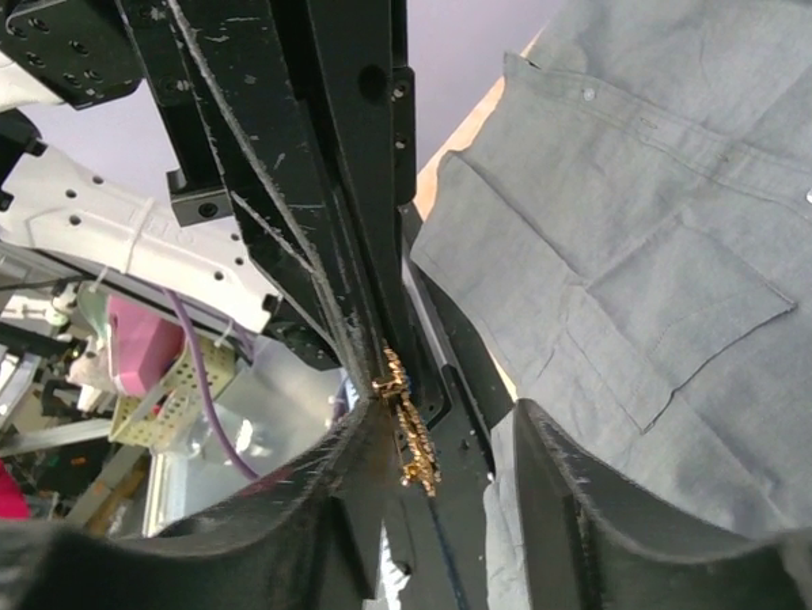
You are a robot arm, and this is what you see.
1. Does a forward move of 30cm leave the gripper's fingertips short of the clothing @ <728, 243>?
nope
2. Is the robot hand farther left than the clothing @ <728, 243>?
yep
